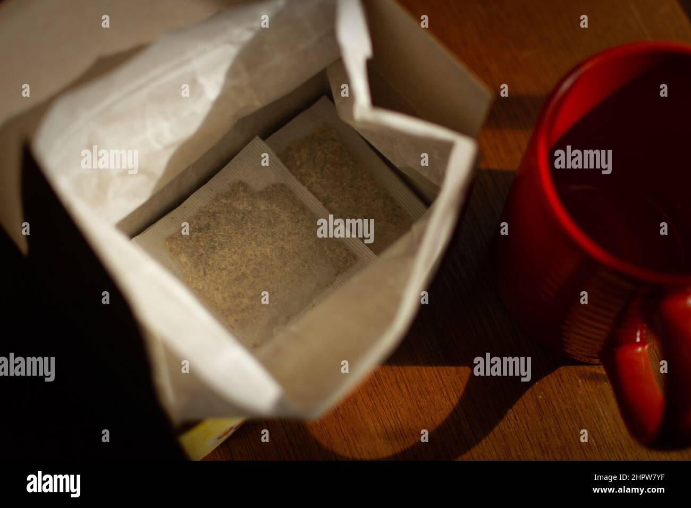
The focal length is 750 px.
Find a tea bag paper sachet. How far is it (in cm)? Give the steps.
Location: (253, 247)
Edge pixels: (170, 212), (342, 282)
Size in pixels = sqrt((342 - 170)^2 + (282 - 212)^2) = 186 px
Real size ≈ 5.6 cm
Distance = focal length * real size / size in pixels = 750 * 5.6 / 186 = 22.6 cm
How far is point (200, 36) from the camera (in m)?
0.20
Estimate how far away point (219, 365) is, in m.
0.18
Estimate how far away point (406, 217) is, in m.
0.23
